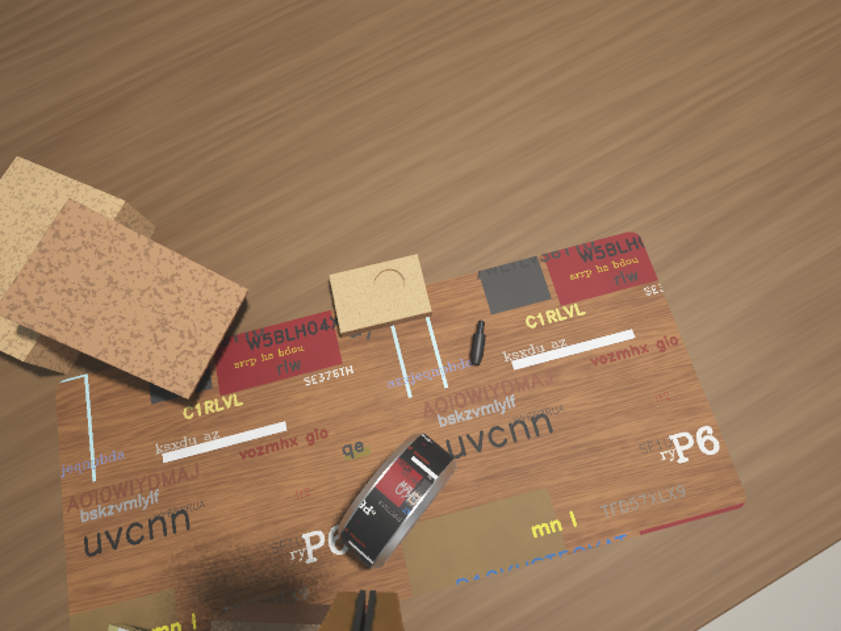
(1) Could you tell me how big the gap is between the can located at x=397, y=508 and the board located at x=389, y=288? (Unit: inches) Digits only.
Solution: 3.6
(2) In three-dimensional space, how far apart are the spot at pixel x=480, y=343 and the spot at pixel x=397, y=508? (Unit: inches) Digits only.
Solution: 5.8
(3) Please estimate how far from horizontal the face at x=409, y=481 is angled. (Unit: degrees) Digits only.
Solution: 19
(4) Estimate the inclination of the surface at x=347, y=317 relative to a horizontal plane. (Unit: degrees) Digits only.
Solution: 0
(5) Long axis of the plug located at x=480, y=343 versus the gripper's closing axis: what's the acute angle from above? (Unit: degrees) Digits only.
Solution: 82
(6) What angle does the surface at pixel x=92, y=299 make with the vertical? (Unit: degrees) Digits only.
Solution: 65
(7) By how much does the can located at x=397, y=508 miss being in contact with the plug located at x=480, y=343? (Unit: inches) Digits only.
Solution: 2.8
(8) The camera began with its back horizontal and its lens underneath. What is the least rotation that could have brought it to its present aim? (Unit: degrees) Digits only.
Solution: 17
